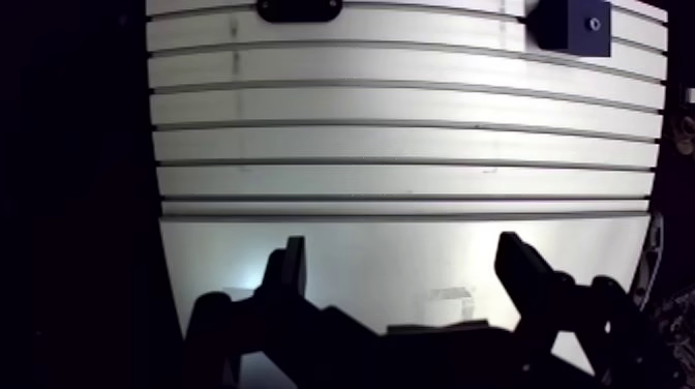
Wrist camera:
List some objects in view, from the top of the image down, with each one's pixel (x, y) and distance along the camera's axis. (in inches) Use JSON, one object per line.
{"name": "black block", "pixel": [582, 28], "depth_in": 15.1}
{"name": "black metal bracket", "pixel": [651, 258], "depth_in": 21.5}

